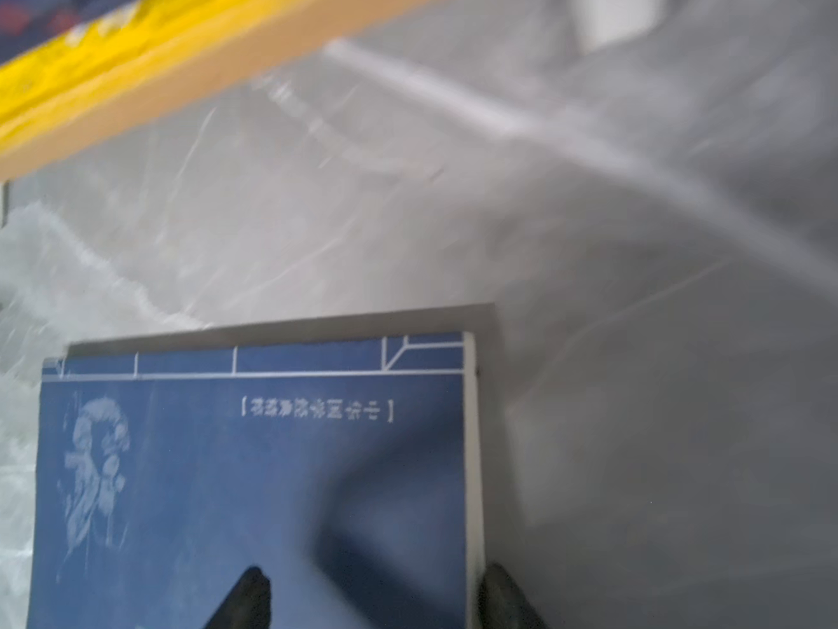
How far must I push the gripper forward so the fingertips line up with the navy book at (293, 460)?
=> approx. 2.5 cm
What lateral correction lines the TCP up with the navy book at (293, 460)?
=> left by 1.8 cm
